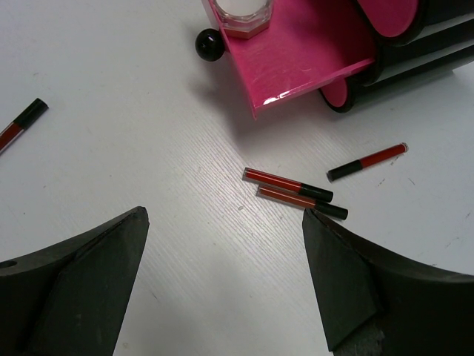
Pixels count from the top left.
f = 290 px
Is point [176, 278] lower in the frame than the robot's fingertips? Yes
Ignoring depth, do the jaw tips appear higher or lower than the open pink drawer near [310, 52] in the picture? Lower
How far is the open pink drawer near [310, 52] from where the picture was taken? 298 mm
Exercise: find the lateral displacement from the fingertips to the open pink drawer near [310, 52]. Right by 81 mm
